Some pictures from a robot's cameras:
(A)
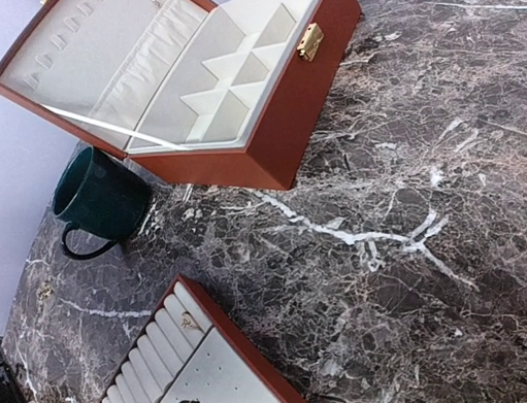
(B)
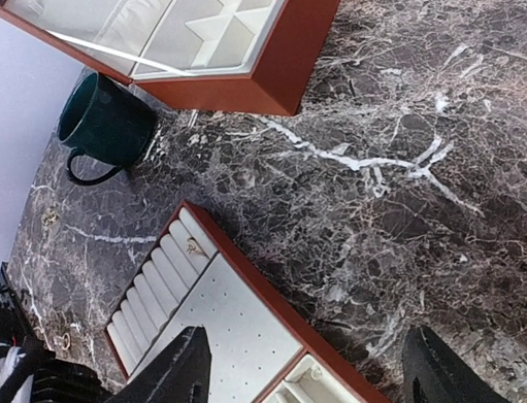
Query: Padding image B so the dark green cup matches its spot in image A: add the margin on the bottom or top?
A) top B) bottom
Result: A
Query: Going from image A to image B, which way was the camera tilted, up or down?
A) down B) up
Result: A
